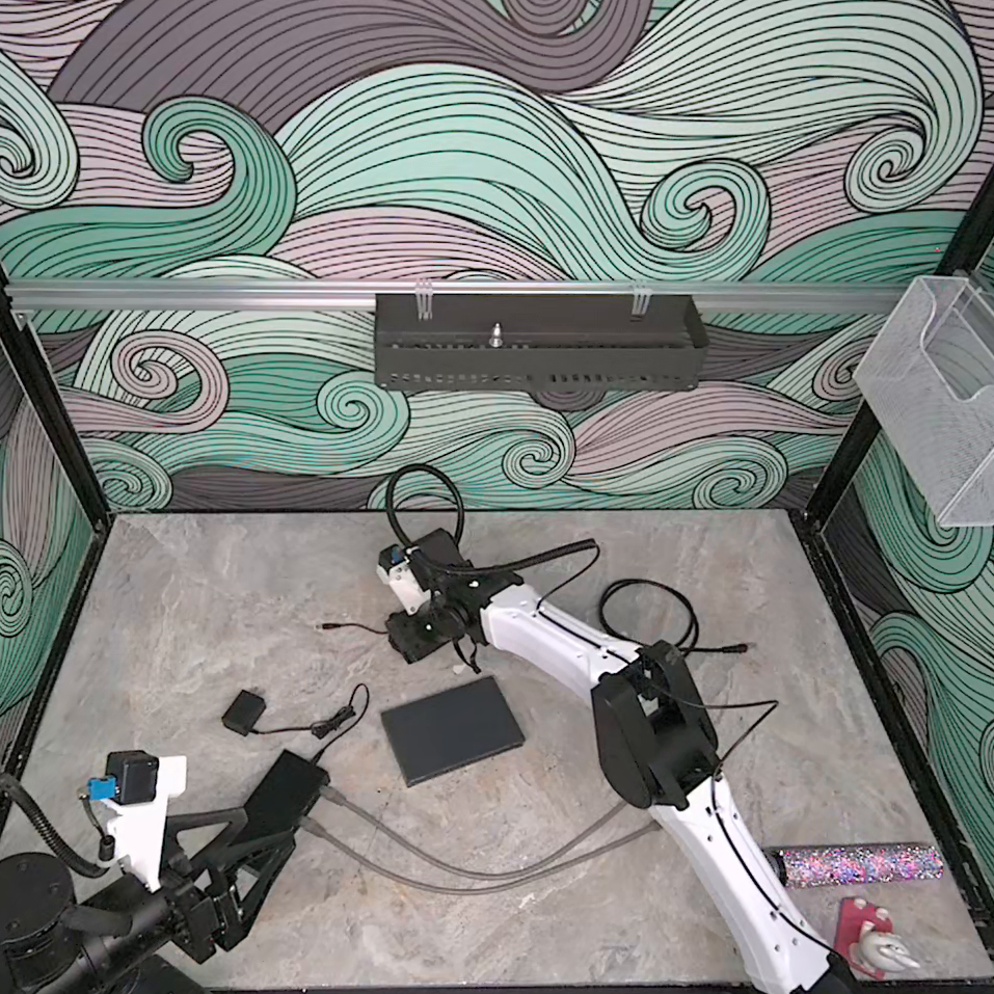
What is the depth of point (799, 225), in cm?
93.6
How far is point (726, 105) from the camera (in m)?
0.836
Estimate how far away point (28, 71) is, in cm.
80.5
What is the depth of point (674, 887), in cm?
85.9
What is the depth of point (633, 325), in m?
0.979
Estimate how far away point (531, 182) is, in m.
0.893
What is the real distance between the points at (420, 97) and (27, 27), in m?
0.410
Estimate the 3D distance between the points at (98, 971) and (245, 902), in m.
0.104
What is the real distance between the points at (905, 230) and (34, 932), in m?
1.158
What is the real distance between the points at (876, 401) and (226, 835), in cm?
93.4
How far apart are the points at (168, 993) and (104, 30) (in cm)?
94.1
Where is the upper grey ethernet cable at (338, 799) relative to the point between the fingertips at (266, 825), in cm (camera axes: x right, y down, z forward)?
2.2, 7.1, 30.9
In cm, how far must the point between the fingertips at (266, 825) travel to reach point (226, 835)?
3.9
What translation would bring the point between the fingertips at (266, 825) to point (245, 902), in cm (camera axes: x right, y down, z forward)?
-0.3, 3.7, -5.9
